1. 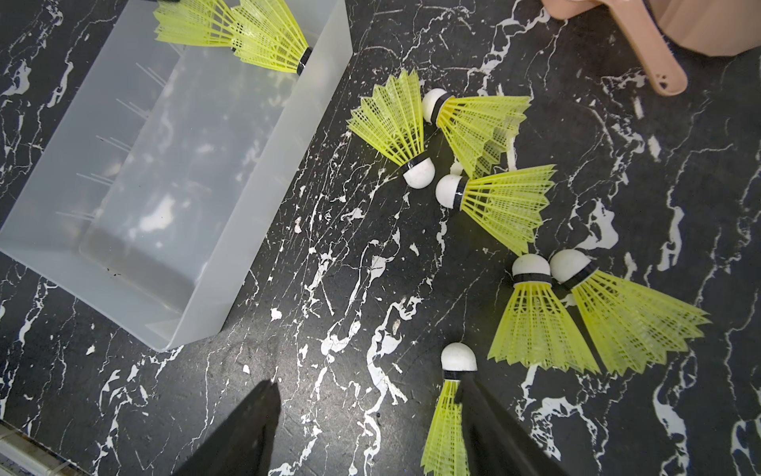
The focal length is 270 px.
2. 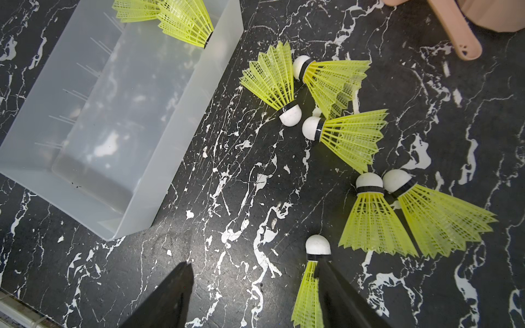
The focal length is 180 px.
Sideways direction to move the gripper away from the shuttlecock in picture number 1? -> left
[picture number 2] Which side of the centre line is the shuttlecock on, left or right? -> right
